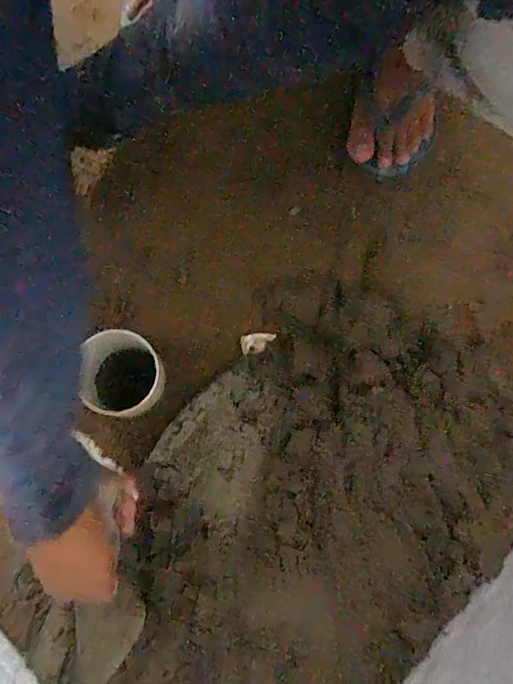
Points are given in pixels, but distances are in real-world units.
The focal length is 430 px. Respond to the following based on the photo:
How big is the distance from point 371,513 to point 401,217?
359 millimetres

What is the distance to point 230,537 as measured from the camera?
465 mm

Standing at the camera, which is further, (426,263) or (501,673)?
(426,263)

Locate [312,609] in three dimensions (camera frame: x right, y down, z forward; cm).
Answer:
(5.9, 28.0, 45.3)

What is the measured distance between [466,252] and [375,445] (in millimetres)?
268

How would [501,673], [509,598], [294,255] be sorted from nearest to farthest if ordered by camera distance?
[501,673], [509,598], [294,255]

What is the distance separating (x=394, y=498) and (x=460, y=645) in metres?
0.143

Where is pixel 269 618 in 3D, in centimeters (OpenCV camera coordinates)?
(1.3, 29.0, 45.4)

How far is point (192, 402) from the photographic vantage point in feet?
1.594

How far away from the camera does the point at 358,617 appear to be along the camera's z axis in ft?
1.474

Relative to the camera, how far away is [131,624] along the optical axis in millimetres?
435

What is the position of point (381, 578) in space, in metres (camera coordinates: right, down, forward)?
(0.132, 0.248, 0.454)

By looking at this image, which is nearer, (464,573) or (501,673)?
(501,673)

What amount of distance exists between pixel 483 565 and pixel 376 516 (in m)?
0.125

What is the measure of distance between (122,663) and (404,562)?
0.999 feet

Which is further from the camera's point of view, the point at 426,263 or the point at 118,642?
the point at 426,263

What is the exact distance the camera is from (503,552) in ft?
1.517

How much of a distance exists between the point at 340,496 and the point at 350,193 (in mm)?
365

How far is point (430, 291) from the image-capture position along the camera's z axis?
553 millimetres

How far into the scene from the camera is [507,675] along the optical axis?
36.2 cm

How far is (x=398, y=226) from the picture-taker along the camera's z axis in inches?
21.69

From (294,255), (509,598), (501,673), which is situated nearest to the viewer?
(501,673)

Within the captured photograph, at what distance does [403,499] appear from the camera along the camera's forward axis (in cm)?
46.8
